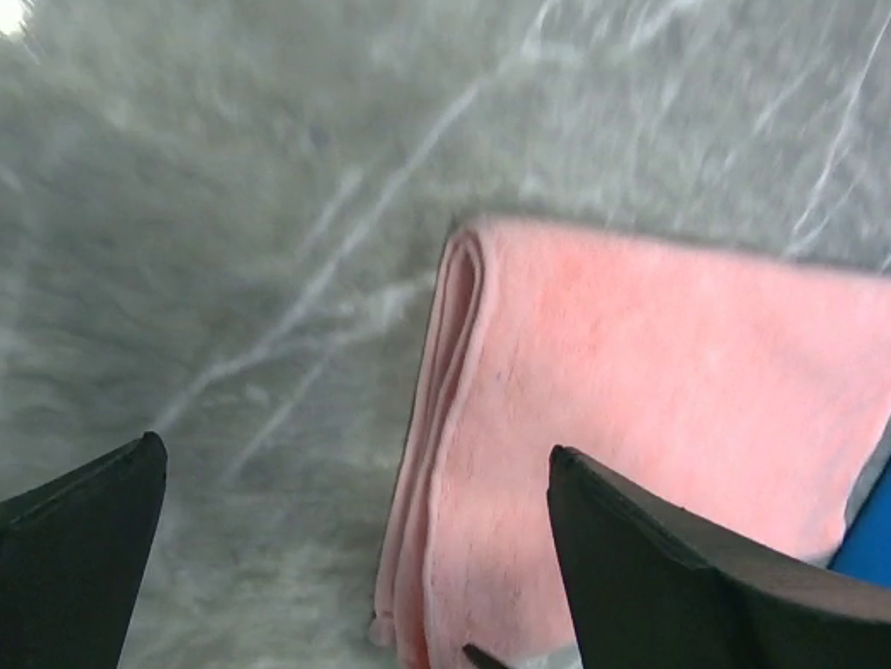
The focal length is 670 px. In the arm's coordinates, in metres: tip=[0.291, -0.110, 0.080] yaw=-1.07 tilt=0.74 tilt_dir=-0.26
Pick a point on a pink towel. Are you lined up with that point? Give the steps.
Pink towel: at (737, 382)
Going straight down, the gripper lands at: (235, 360)
Gap right in the image: about 0.237 m
Gap up in the image: about -0.046 m
Image right, in the arm's axes = (cos(yaw), sin(yaw)) = (cos(-1.07), sin(-1.07)) = (0.480, -0.877)
Image up, in the arm's axes = (-sin(yaw), cos(yaw)) = (0.877, 0.480)
Move = gap right * image right + gap up * image up = 0.237 * (0.480, -0.877) + (-0.046) * (0.877, 0.480) = (0.073, -0.230) m
Goal = tip + move = (0.291, -0.110) + (0.073, -0.230) = (0.364, -0.340) m
Length of the move = sqrt(0.073^2 + (-0.230)^2) = 0.241 m
Lined up (within 0.02 m)? 0.241 >= 0.02, so no
